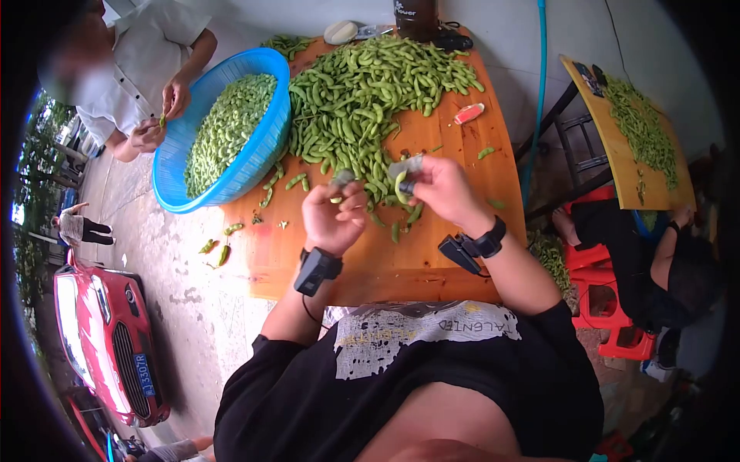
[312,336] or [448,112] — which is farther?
[448,112]

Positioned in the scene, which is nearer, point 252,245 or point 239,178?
point 239,178

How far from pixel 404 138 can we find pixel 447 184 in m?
0.212

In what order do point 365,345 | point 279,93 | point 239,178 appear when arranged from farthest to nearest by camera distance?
point 239,178, point 279,93, point 365,345

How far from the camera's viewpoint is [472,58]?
18.81 inches

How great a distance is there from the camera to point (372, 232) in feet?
1.401

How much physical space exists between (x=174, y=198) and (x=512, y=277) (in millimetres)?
714

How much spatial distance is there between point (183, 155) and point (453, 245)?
0.705 meters

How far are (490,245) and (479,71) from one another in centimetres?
47.6

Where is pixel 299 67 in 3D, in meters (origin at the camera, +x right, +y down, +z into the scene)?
(-0.220, -0.463, 0.539)

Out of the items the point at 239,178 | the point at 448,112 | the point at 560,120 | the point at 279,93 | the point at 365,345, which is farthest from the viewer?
the point at 560,120

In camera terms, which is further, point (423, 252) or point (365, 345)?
point (423, 252)

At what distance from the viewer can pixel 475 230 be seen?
29.5 centimetres

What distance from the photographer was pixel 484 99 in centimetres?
45.1

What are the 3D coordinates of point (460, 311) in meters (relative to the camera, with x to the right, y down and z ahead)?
(0.105, 0.103, 0.270)

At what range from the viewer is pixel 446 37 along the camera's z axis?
0.489 meters

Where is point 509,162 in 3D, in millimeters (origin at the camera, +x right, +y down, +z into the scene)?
(269, -135, 411)

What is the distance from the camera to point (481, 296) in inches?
15.15

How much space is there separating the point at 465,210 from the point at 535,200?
1242 mm

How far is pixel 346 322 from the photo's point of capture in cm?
28.9

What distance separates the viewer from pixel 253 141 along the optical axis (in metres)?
0.330

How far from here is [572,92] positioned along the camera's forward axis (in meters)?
0.549

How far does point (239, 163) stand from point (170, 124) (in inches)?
16.05
